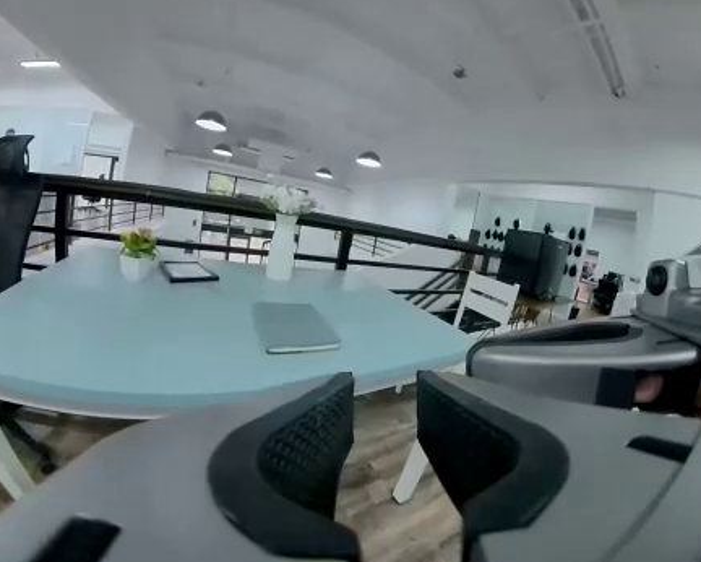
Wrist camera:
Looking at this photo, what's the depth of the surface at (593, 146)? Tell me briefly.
Close to 1.94 m.
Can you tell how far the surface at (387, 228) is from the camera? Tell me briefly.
1.40 m from the camera.
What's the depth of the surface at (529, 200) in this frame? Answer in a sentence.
Its depth is about 4.19 m.
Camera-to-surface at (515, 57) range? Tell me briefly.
Approximately 1.93 m.
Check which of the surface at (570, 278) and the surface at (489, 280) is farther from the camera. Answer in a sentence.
The surface at (570, 278) is the farther one.
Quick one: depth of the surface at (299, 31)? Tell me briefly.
About 2.44 m.
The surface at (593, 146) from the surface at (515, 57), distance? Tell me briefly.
About 1.57 m.
